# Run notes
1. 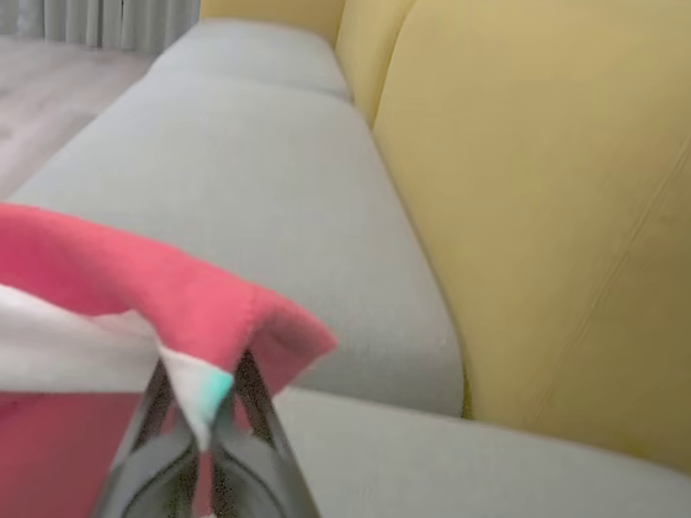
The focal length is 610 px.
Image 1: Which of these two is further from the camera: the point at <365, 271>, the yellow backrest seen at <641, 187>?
point at <365, 271>
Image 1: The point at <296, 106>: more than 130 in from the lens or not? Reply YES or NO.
NO
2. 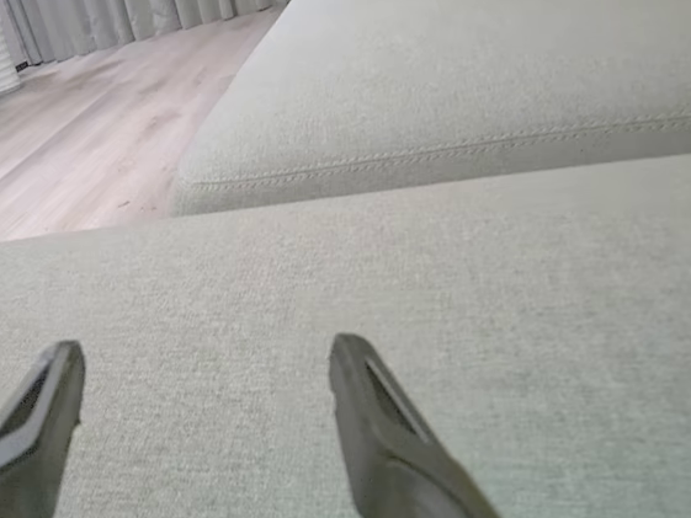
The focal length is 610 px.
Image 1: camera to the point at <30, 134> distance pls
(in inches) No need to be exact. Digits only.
75
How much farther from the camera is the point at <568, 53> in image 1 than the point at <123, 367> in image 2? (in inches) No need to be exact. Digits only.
18
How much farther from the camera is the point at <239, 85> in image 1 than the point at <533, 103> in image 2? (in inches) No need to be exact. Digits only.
34
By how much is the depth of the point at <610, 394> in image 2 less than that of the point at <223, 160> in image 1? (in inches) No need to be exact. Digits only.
28
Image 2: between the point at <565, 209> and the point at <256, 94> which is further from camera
point at <256, 94>
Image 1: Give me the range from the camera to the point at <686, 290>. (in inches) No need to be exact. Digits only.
21
